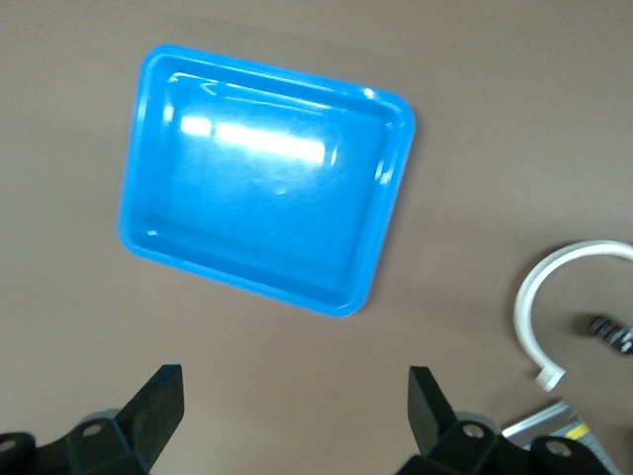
I need to move sideways to line up with the blue tray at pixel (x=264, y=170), and the move is 2.3 inches left.
The gripper's remaining advance to be level with the blue tray is 12.9 inches.
